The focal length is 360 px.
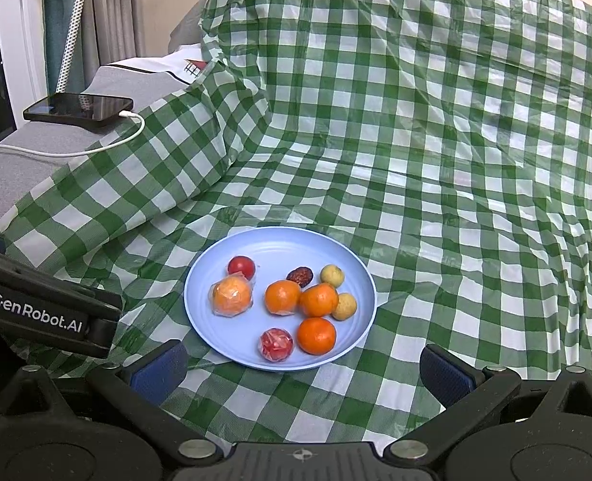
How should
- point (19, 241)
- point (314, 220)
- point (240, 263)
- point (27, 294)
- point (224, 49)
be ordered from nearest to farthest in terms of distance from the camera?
point (27, 294) → point (19, 241) → point (240, 263) → point (314, 220) → point (224, 49)

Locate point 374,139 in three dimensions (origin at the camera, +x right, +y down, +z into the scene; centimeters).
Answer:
(14.6, -19.2, 65.1)

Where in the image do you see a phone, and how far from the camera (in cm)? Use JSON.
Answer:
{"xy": [79, 112], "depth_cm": 37.8}

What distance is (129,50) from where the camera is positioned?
0.907 meters

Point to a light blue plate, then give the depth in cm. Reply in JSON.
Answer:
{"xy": [215, 337], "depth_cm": 33.7}

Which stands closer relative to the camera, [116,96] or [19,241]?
[19,241]

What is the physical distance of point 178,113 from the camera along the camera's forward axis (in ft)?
1.631

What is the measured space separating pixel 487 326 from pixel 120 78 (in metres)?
0.637

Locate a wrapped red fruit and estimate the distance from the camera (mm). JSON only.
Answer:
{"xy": [277, 345], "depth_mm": 311}

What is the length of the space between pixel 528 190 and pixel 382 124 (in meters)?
0.304

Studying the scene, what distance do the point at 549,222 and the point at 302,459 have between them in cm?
64.1

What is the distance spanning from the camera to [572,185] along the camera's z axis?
560 millimetres

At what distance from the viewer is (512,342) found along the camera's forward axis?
346 millimetres

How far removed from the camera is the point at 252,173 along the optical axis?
1.946 ft

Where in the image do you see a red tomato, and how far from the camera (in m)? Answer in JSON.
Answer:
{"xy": [241, 266], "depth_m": 0.387}

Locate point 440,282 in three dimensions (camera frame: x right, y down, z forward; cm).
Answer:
(17.8, 5.1, 41.6)

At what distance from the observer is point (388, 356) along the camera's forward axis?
1.100 ft

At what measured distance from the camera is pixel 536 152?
58.0 centimetres

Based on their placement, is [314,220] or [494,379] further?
[314,220]

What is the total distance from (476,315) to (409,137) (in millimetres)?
381

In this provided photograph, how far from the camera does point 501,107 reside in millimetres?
586
